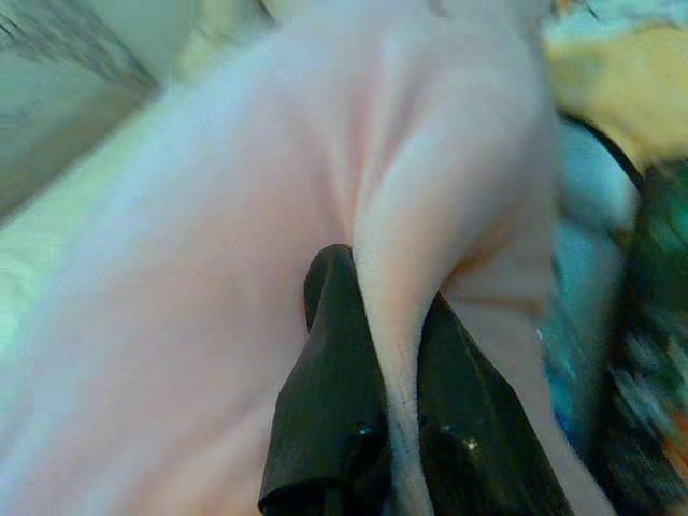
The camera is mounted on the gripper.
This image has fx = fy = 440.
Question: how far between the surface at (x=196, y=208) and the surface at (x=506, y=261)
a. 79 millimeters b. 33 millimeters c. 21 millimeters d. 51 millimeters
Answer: a

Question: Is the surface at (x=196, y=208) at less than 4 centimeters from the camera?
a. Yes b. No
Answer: b

